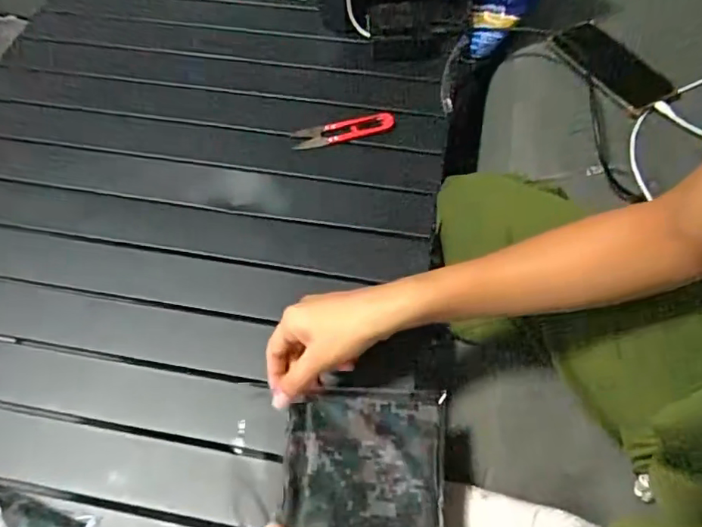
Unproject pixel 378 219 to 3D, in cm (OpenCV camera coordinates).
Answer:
(2.9, -4.6, 56.0)

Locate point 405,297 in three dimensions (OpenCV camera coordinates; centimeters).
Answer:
(4.1, 2.6, 40.5)

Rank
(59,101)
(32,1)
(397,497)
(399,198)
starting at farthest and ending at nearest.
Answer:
1. (32,1)
2. (59,101)
3. (399,198)
4. (397,497)

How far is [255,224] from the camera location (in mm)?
563

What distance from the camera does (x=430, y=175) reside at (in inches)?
23.30

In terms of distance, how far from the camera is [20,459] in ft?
1.470

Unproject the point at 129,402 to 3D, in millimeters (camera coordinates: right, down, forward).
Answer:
(-191, 120, 465)

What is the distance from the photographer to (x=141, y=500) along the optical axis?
0.428 meters

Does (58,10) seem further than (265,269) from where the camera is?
Yes

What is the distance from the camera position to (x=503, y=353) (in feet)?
1.738

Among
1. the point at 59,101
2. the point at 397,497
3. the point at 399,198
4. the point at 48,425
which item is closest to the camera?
the point at 397,497

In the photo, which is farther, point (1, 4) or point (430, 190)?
point (1, 4)

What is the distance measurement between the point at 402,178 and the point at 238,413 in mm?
301

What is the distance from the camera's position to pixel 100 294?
526 millimetres

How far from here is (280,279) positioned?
1.739 ft

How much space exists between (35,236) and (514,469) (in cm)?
53.9

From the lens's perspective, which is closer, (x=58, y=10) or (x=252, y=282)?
(x=252, y=282)

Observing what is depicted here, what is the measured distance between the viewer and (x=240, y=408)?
460mm

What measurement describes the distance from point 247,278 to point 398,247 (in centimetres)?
15.4

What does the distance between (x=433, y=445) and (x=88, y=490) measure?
0.923 feet

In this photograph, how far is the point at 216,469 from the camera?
0.437m

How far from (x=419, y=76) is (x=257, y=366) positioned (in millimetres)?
428

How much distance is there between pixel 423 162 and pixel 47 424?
44.8 centimetres
